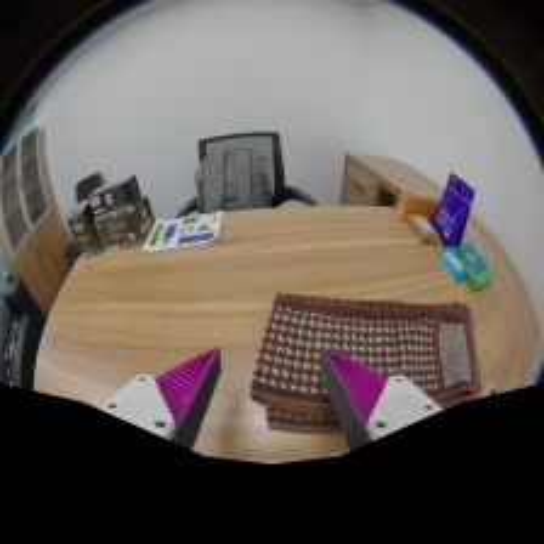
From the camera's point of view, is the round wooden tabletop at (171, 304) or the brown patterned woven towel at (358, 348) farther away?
the round wooden tabletop
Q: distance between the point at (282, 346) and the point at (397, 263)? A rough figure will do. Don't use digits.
twelve inches
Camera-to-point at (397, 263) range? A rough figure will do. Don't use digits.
fifteen inches
